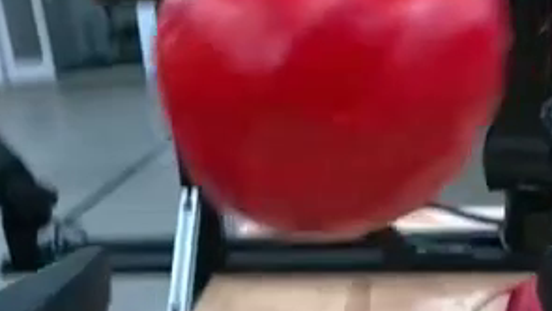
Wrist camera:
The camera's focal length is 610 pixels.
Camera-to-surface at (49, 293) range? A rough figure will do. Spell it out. Three inches.
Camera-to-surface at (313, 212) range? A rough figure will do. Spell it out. Five inches.
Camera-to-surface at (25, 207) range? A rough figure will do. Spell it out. Twenty-eight inches.
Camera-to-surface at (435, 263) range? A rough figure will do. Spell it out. Twenty-six inches.
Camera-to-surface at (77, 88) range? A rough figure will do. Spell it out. Two hundred ten inches.
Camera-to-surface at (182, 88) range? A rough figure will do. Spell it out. Five inches.
